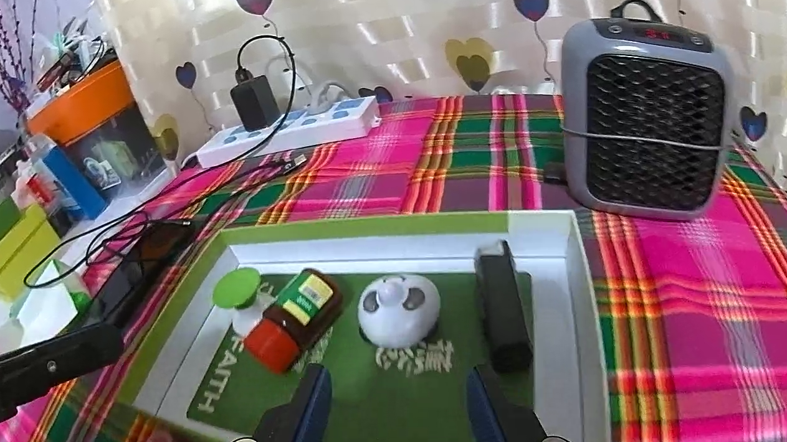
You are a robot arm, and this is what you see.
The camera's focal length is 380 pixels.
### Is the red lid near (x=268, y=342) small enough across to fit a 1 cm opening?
No

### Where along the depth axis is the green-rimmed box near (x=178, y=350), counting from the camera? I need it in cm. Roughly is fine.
The depth is 22 cm.

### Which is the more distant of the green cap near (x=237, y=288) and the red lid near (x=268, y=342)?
The green cap is further away.

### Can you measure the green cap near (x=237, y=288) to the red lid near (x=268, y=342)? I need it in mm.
It comes to 49 mm.

